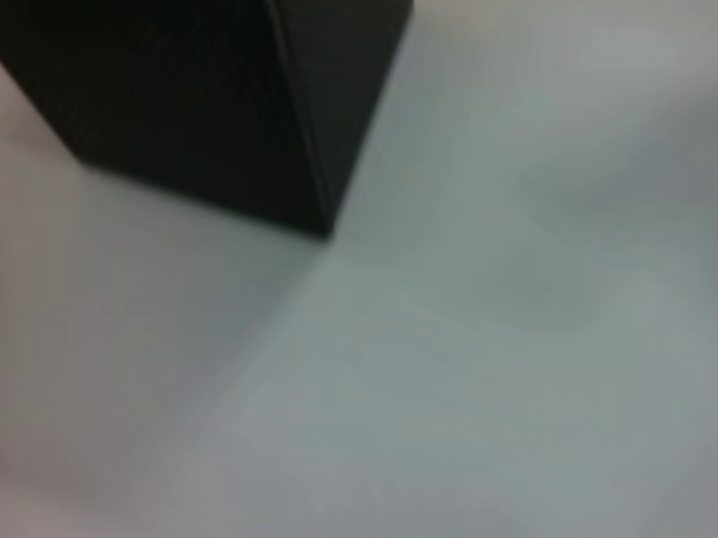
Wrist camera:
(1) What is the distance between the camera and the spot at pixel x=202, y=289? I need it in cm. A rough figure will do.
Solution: roughly 27 centimeters
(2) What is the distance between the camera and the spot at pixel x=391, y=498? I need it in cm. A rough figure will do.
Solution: roughly 24 centimeters
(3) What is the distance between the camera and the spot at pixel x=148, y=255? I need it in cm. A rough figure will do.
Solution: roughly 27 centimeters
